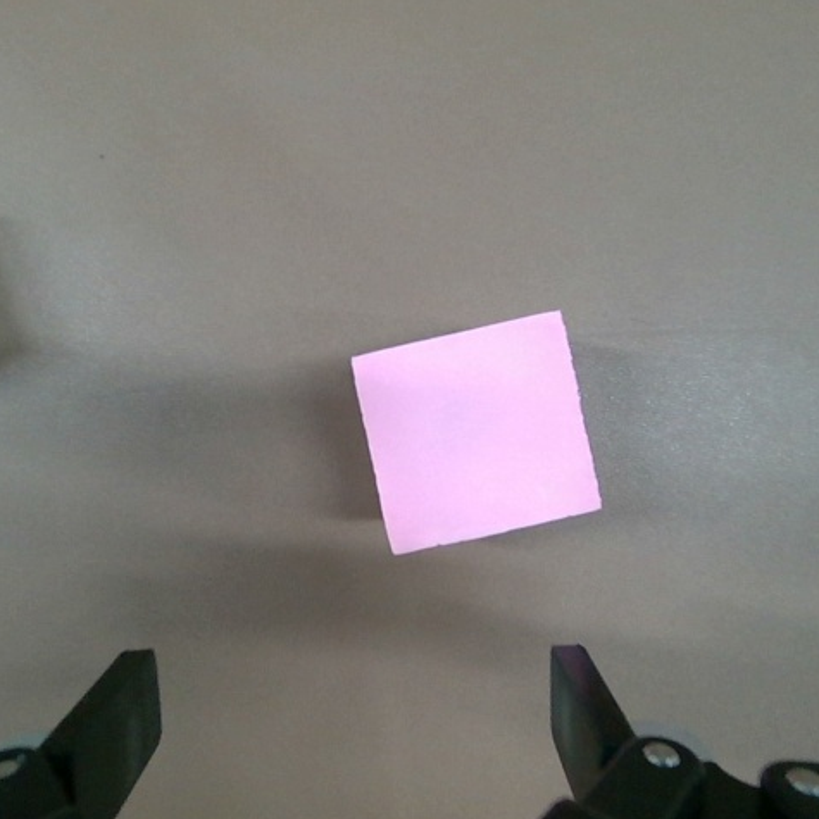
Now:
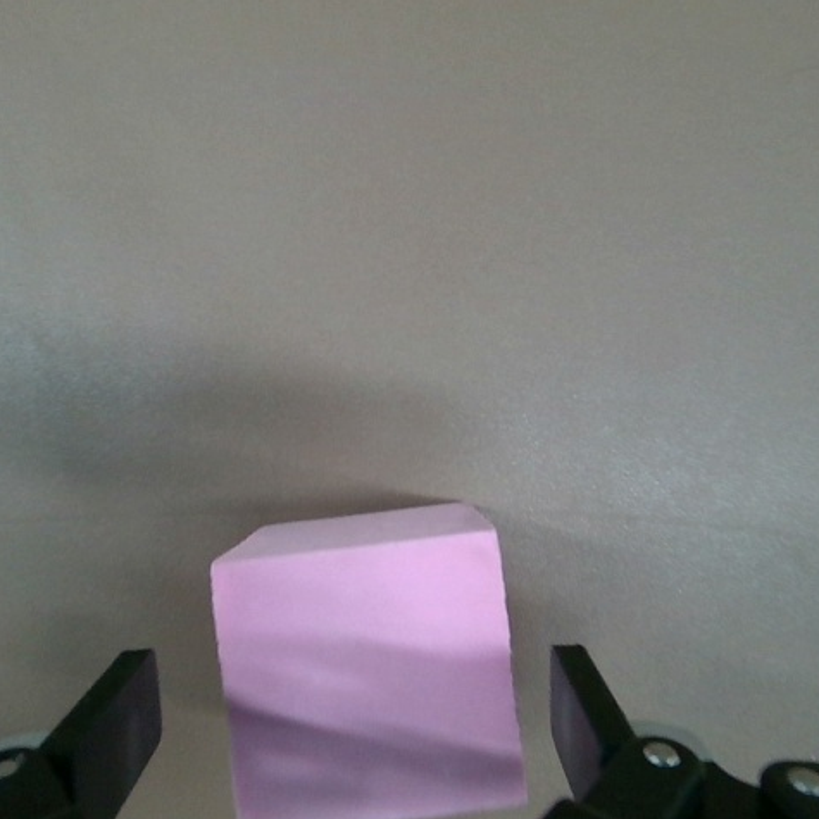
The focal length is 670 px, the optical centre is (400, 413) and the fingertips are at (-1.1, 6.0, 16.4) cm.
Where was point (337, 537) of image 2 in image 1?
[436, 341]
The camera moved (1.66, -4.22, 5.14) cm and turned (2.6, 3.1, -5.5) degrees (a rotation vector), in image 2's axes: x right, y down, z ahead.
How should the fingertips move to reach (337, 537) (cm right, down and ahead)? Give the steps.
Same point in image 1: (436, 341)
Lens distortion: small
Corrected for the turn = (436, 341) rotated by (-2.6, -3.1, 5.5) degrees = (405, 374)
Disparity in y = 374 - 537 = -163 px
Pixels from centre = 374 - 413 = -39 px
Depth = (focal length * move down - pixels from centre * move ahead) / disparity = (670 * (-4.22) - (-39) * 5.14) / (-163) = (-2827.4 - (-200.46)) / (-163) = -2626.94 / (-163) = 16.1 cm
Right of the camera = (x - centre x) * depth / focal length = (337 - 400) * 16.1 / 670 = -1.5 cm
Down from the camera = (y - centre y) * depth / focal length = (537 - 413) * 16.1 / 670 = 3.0 cm
From the fingertips = (right, down, depth) - fingertips = (-1.5, 3.0, 16.1) - (-1.1, 6.0, 16.4) = (-0.4, -3.0, -0.3) cm
Between the fingers? no
